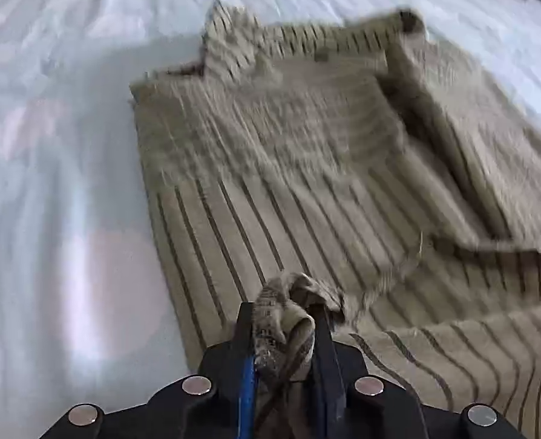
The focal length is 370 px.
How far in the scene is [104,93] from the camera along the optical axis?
27.4 cm

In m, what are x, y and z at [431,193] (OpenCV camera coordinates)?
(0.085, -0.013, 0.185)

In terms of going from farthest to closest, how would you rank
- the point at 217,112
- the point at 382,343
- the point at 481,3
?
the point at 481,3
the point at 217,112
the point at 382,343

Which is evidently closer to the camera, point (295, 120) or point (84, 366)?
point (84, 366)

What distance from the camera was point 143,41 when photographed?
0.334m

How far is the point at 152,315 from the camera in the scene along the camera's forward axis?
0.547 feet

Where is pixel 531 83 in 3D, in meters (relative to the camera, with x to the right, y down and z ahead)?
(0.325, -0.169, 0.360)

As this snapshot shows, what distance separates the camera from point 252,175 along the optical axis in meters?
0.190

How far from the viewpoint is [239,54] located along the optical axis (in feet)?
0.806

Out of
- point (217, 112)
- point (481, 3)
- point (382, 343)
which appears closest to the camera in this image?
point (382, 343)

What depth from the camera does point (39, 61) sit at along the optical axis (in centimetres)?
30.7

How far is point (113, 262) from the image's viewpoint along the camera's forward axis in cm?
18.2

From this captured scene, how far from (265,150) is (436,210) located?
9.6 cm

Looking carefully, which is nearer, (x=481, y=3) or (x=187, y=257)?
(x=187, y=257)

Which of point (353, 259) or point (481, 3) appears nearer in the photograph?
point (353, 259)

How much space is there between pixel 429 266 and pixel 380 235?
28 millimetres

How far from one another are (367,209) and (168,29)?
11.91 inches

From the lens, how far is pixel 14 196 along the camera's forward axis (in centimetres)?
20.2

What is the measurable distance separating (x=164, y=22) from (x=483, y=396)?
0.433 meters

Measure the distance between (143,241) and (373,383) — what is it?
0.497ft

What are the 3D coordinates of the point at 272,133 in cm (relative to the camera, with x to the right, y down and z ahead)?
(0.1, -4.8, 20.4)

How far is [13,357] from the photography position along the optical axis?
14.1 cm

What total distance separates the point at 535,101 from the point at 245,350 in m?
0.427
